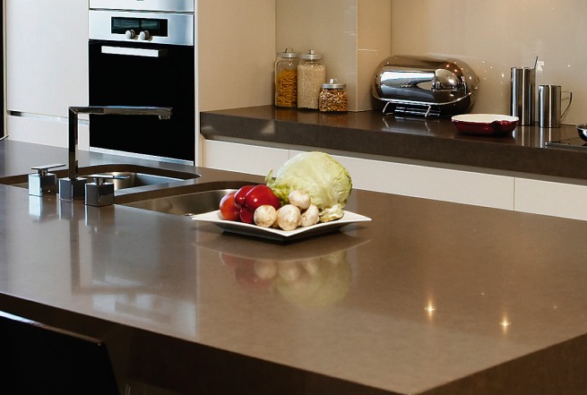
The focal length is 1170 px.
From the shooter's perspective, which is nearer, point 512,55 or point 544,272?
point 544,272

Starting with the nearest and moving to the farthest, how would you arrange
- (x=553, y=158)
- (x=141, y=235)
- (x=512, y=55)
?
(x=141, y=235) → (x=553, y=158) → (x=512, y=55)

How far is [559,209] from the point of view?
3.42m

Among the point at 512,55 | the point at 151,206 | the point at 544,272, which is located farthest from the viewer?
the point at 512,55

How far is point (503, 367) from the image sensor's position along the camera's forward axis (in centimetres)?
135

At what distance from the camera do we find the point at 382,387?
50.2 inches

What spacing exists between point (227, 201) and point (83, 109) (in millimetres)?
478

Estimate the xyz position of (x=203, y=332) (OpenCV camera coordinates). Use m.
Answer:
(-0.11, 0.17, 1.51)

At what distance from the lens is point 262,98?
463 cm

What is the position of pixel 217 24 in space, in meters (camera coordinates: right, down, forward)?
(-0.28, -0.65, 4.42)

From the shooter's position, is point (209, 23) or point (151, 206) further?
point (209, 23)

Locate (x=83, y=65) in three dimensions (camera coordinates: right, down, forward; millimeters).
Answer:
(-838, -529, 4785)

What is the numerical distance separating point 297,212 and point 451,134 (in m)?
1.76

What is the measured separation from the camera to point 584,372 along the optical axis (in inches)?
58.5

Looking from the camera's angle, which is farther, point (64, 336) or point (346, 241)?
point (346, 241)

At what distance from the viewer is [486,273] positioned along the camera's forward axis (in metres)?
1.82

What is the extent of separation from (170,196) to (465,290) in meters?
1.07

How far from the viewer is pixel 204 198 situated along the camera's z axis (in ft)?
8.77

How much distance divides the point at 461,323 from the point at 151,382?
408 mm

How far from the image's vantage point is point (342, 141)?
13.0 ft

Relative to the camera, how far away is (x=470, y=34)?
4323 millimetres

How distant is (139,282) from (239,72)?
2.80m

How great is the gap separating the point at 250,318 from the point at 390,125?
8.18 ft
